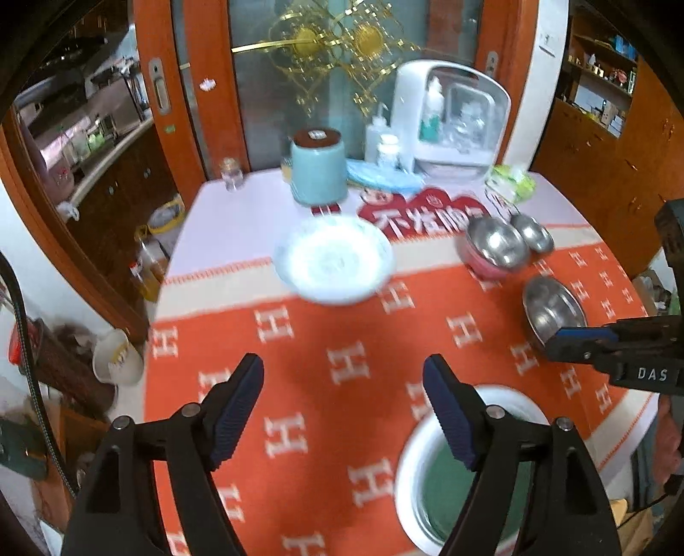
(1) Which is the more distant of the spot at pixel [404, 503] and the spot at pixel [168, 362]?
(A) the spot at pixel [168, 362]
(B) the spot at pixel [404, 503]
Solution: A
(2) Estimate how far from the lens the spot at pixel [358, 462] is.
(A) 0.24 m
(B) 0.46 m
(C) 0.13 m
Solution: A
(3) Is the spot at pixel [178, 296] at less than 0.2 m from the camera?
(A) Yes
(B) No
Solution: B
